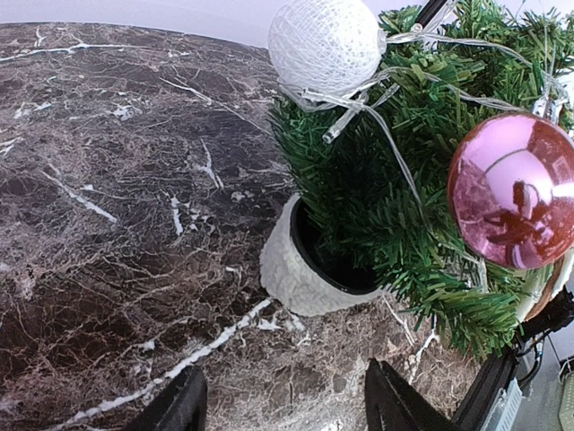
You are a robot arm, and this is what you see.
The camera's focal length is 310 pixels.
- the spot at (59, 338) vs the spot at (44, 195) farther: The spot at (44, 195).
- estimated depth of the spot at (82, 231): 20.3 centimetres.
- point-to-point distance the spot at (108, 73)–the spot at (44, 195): 20.0 centimetres.
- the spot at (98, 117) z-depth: 27.1 centimetres.
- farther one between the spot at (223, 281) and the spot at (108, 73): The spot at (108, 73).
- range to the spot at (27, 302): 15.3 centimetres.
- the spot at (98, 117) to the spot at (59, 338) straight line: 22.1 centimetres.
